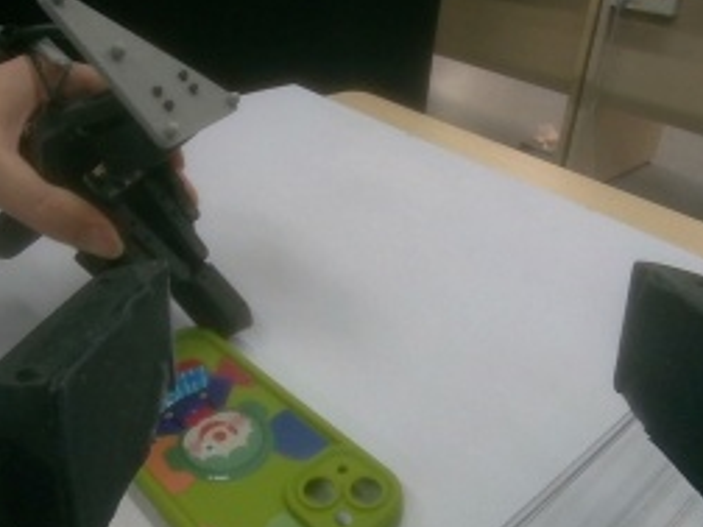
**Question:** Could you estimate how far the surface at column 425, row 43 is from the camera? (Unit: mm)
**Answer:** Roughly 1493 millimeters from the viewpoint.

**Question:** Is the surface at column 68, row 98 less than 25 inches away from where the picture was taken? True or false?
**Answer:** True

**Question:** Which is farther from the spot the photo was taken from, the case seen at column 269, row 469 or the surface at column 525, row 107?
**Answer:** The surface at column 525, row 107 is deeper.

